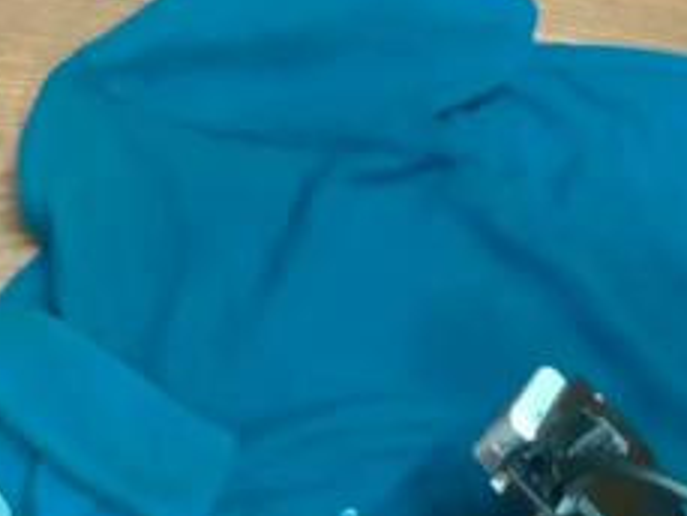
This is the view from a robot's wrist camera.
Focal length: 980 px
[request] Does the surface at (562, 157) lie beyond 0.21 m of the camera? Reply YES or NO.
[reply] YES.
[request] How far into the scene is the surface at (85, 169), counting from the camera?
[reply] About 0.440 m.
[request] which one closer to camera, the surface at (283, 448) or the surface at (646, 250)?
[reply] The surface at (283, 448).
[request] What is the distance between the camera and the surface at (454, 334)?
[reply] About 0.467 m.
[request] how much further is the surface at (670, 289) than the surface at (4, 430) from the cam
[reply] About 0.115 m.
